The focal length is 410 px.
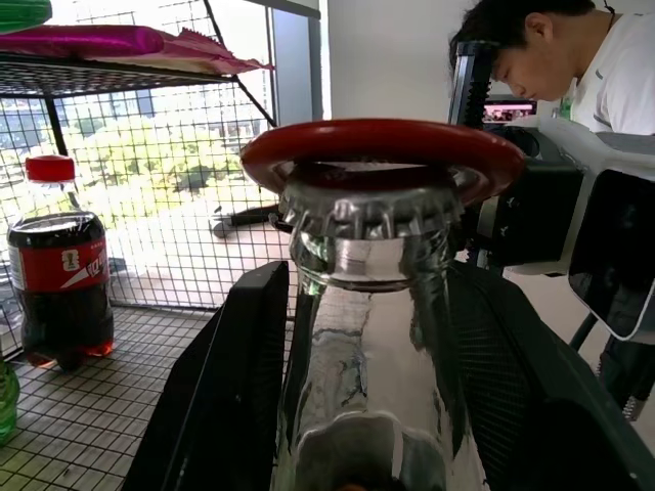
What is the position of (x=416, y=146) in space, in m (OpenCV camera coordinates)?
(0.014, -0.015, 0.063)

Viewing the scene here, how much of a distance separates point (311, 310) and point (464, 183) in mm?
37

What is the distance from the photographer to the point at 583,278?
0.131m

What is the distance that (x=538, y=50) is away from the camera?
2.820ft

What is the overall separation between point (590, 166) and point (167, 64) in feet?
0.718

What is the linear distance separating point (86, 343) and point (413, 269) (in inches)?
12.29

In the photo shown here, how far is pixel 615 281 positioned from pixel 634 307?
0.010 m

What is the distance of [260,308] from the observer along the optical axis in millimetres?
78

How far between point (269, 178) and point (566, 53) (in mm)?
1023

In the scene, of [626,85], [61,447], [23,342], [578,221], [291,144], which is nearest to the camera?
[291,144]

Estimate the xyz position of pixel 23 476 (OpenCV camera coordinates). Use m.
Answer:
(-0.165, 0.124, 0.216)

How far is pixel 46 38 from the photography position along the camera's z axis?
6.14 inches

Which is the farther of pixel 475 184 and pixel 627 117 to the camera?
pixel 627 117

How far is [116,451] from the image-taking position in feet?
0.752

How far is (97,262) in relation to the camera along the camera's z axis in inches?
11.64

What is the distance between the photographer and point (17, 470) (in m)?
0.220

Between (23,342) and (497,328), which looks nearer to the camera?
(497,328)

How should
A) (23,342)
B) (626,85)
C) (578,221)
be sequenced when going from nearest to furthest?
1. (578,221)
2. (23,342)
3. (626,85)

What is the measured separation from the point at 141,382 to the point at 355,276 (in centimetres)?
27.5

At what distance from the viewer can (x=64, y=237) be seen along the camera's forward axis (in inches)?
10.84

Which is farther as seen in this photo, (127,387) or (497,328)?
(127,387)

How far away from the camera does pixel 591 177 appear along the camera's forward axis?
0.128 m

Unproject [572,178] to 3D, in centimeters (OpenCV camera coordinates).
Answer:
(8.2, -2.3, 13.6)
